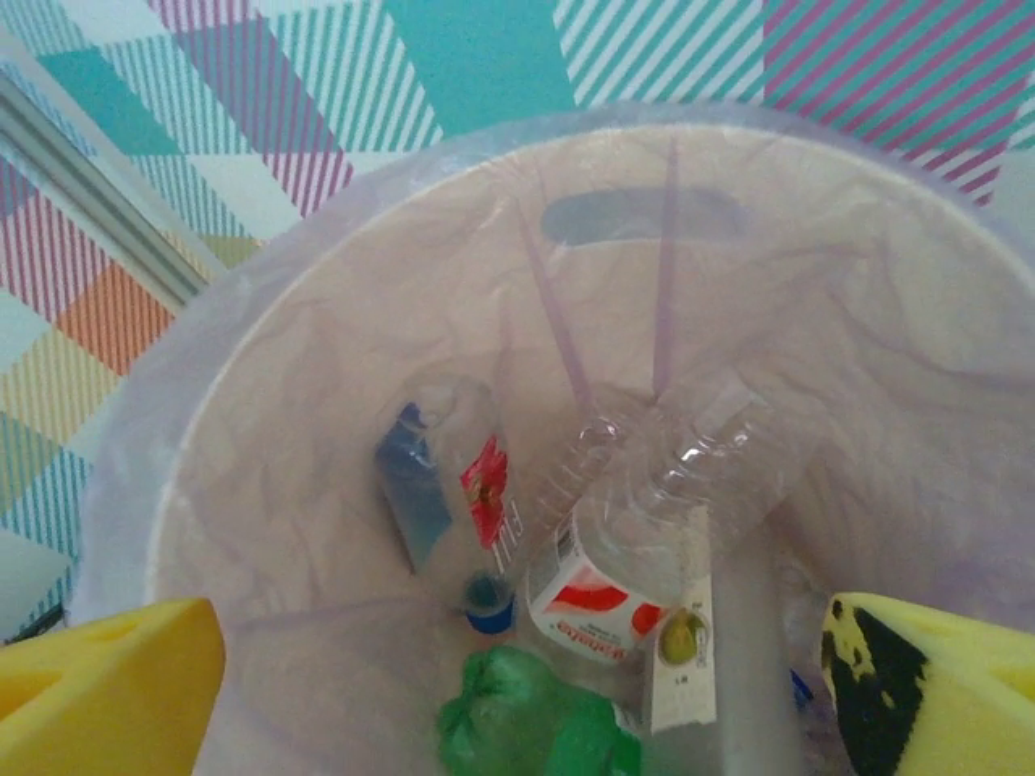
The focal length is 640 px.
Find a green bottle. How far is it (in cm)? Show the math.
Position in the image: (534, 729)
Opposite edges: (440, 710), (615, 710)
Span in pixels = 615 - 440 = 175 px
Actual span ≈ 8.4 cm
Distance from the camera = focal length * actual span / span in pixels = 640 * 8.4 / 175 = 30.7 cm
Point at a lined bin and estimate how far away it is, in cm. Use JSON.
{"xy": [325, 291], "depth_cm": 26.2}
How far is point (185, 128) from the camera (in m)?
0.469
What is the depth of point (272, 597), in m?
0.227
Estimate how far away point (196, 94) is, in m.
0.430
